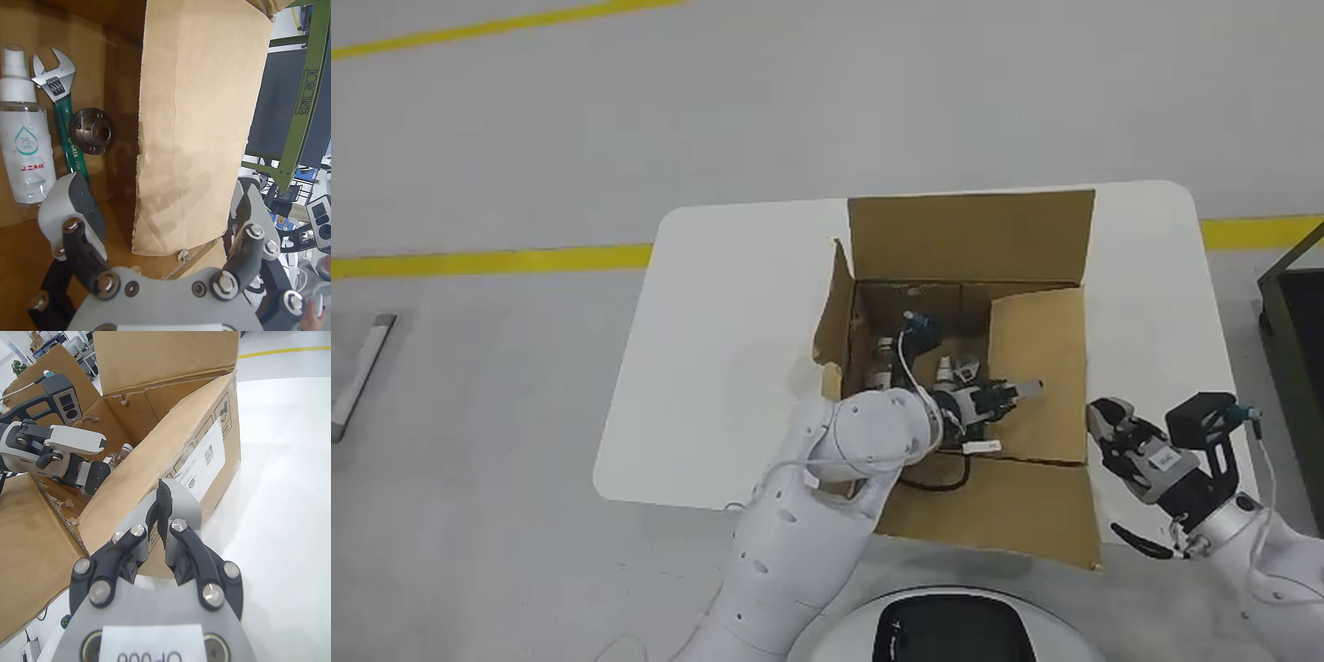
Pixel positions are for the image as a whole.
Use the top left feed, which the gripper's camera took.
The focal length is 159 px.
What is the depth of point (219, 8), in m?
0.108
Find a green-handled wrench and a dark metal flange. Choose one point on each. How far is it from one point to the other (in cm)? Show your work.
Green-handled wrench: pixel (60, 109), depth ≈ 16.5 cm
Dark metal flange: pixel (92, 130), depth ≈ 18.2 cm
Gap across the image ≈ 3.4 cm
Depth gap = 18.2 - 16.5 = 1.7 cm
Distance = sqrt(gap across the image^2 + depth gap^2) = sqrt(3.4^2 + 1.7^2) = 3.8 cm
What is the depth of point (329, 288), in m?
0.539
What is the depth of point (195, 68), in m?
0.117
